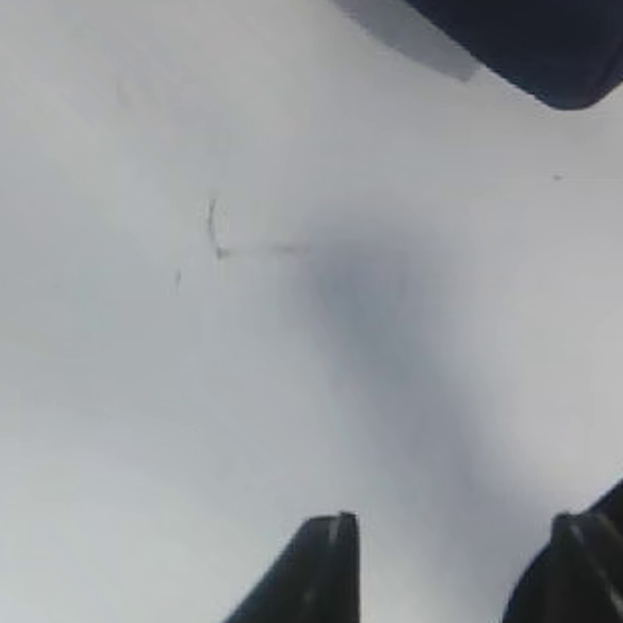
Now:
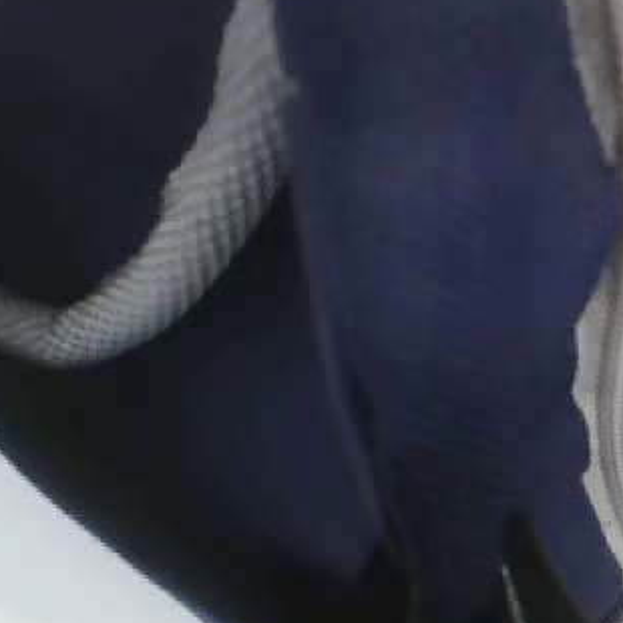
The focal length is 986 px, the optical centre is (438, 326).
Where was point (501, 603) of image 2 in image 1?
on the gripper
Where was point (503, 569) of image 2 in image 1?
on the gripper
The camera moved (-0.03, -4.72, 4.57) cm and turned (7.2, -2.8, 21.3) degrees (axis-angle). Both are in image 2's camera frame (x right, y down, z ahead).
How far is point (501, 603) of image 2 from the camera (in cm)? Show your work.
In image 1: it moves with the camera, so can't triangulate
Depth by eye ≈ 9.5 cm
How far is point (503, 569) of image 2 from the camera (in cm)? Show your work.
In image 1: it moves with the camera, so can't triangulate
Depth by eye ≈ 10.1 cm
